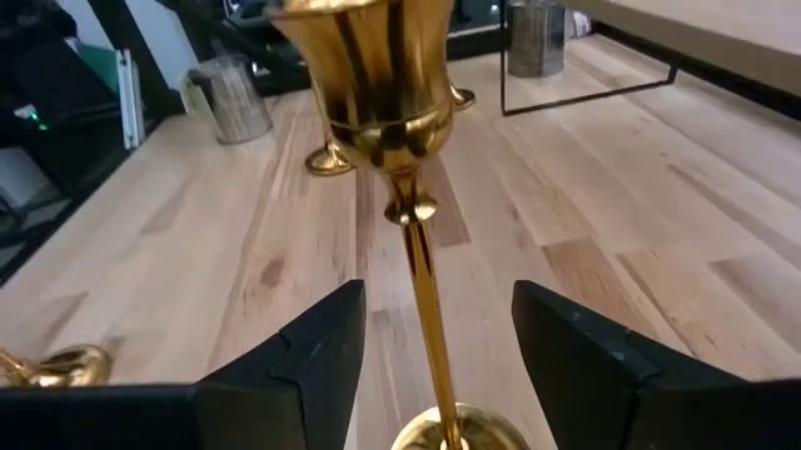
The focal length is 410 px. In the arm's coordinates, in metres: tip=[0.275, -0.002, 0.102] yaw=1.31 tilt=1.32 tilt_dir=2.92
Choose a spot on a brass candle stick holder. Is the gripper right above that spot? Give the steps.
Brass candle stick holder: pixel (368, 43)
Spot straight below the gripper: below the image
Gap right in the image ≈ -0.006 m
Gap up in the image ≈ -0.014 m, after correcting for the viewing angle (in raw pixels, the point is above the landing spot)
Image right, in the arm's axes = (cos(yaw), sin(yaw)) = (cos(1.31), sin(1.31)) = (0.258, 0.966)
Image up, in the arm's axes = (-sin(yaw), cos(yaw)) = (-0.966, 0.258)
Move = gap right * image right + gap up * image up = -0.006 * (0.258, 0.966) + (-0.014) * (-0.966, 0.258) = (0.012, -0.009) m
Goal = tip + move = (0.275, -0.002) + (0.012, -0.009) = (0.287, -0.011) m
Length of the move = sqrt(0.012^2 + (-0.009)^2) = 0.015 m
Lined up (within 0.02 m)? 0.015 < 0.02, so yes
